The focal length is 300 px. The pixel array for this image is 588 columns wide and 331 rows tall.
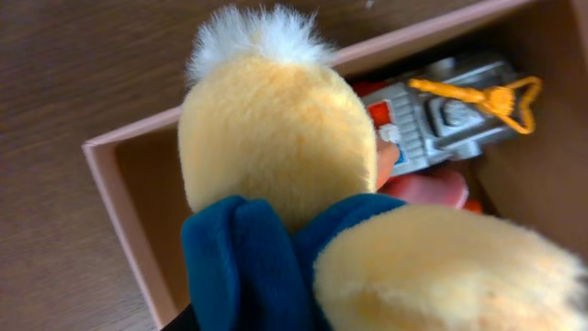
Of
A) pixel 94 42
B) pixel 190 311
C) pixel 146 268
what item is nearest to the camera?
pixel 190 311

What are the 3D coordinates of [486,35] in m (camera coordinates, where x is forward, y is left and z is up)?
(0.144, -0.093, 0.064)

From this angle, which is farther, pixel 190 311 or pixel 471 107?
pixel 471 107

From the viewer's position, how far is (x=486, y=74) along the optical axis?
13.4 centimetres

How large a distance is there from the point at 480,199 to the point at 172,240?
0.664ft

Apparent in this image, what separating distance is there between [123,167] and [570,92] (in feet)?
0.59

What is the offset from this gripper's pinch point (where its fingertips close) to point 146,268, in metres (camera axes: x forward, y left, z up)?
(0.014, 0.054, -0.004)

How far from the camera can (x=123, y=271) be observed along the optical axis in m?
0.21

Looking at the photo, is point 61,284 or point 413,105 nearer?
point 413,105

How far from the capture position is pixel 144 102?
20.2 cm

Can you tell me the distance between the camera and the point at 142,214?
11.4 centimetres

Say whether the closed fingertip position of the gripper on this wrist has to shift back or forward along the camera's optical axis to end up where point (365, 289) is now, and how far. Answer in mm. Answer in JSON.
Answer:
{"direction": "back", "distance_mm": 48}

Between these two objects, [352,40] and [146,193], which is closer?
[146,193]

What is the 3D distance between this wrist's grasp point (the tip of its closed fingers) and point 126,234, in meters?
0.06

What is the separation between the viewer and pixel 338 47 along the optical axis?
7.94 inches

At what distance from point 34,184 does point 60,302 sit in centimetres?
8.7

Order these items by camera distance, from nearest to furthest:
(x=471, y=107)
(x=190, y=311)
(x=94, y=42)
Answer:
(x=190, y=311) → (x=471, y=107) → (x=94, y=42)

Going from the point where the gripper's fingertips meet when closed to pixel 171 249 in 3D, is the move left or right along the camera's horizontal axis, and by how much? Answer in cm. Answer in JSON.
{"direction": "left", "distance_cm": 5.0}

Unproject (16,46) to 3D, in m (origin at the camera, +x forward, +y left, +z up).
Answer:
(0.197, 0.186, 0.080)

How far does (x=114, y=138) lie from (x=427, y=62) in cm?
15.1

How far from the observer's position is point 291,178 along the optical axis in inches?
3.03

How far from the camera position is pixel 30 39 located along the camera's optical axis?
197 millimetres

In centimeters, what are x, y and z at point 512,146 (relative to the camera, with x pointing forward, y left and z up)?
(16.4, -12.1, 1.1)

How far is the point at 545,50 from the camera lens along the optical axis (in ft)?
0.41

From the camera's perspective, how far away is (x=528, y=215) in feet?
0.56

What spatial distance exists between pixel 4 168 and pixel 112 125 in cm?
8.2
